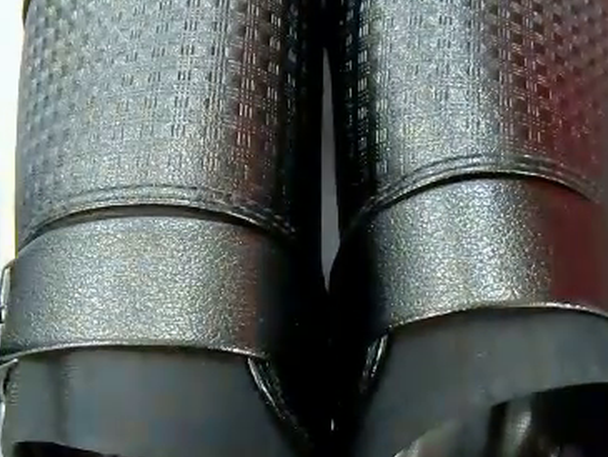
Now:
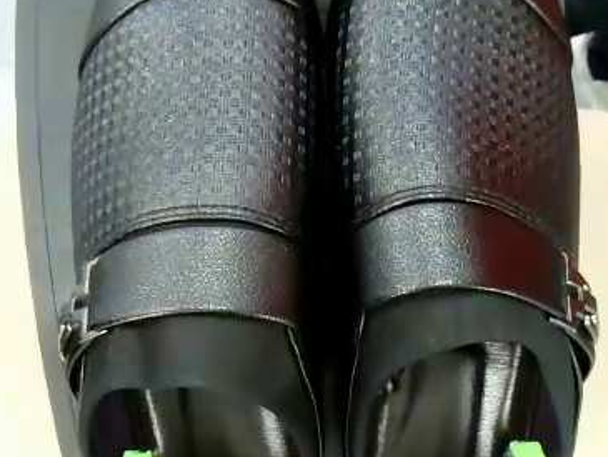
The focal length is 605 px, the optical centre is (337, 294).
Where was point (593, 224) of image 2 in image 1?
hidden
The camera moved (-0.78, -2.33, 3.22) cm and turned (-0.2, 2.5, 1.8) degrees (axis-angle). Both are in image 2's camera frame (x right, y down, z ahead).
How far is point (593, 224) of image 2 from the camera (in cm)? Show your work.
Match in image 1: hidden, so can't triangulate
Depth ≈ 31.9 cm
